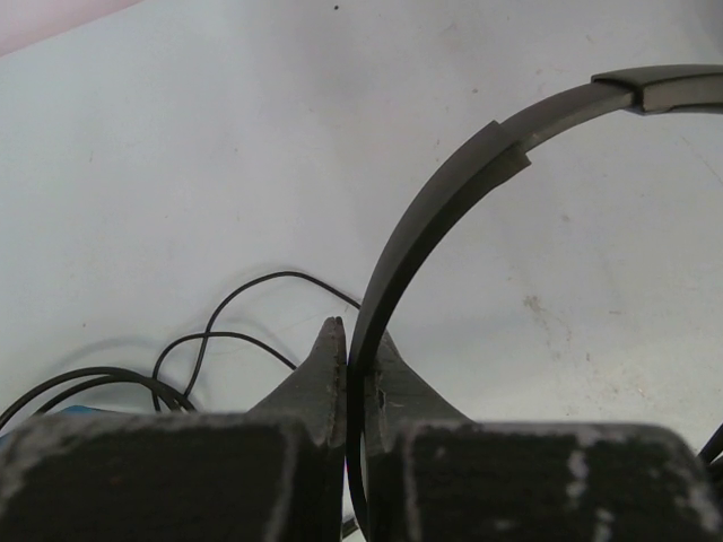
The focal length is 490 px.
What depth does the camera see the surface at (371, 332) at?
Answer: 99 millimetres.
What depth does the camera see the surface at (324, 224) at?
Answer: 401 millimetres.
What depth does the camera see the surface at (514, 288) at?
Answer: 357 millimetres.
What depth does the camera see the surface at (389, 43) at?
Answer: 442 millimetres.
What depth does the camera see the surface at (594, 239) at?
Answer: 356 millimetres.
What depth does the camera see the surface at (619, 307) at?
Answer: 339 millimetres.
